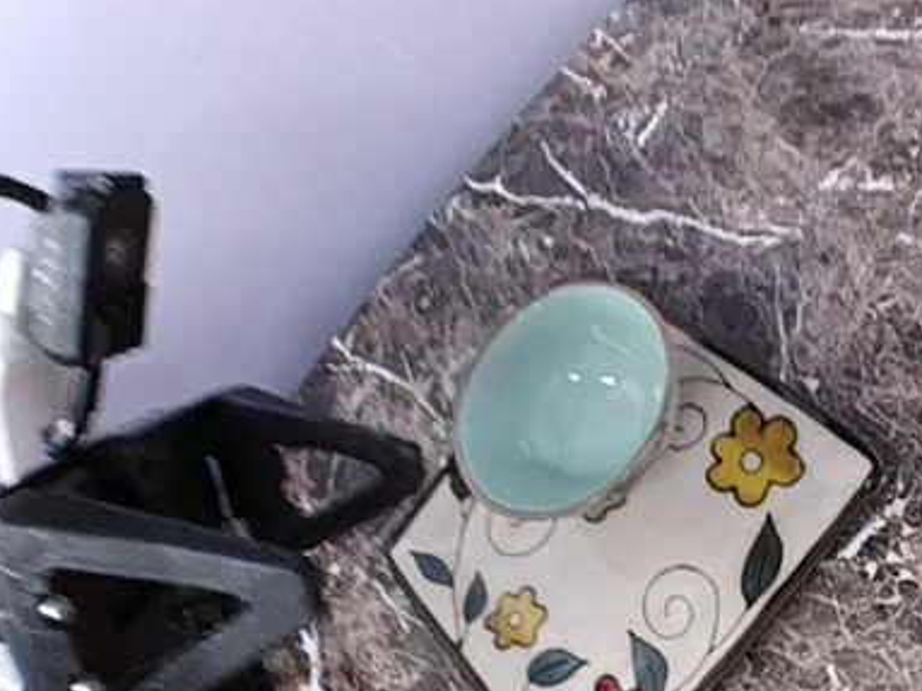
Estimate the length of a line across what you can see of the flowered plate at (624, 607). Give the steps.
True size ≈ 20.5 cm
Opposite edges: (483, 690), (749, 375)
Apparent size = √((749 - 483)² + (690 - 375)²) = 412 px
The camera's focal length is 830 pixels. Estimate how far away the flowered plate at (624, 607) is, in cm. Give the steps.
Depth = focal length × true size / apparent size = 830 × 20.5 / 412 = 41.3 cm
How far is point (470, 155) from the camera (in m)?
0.66
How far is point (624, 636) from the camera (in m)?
0.38
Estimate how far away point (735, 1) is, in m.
0.54
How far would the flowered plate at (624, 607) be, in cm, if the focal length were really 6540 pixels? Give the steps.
Depth = focal length × true size / apparent size = 6540 × 20.5 / 412 = 325.4 cm
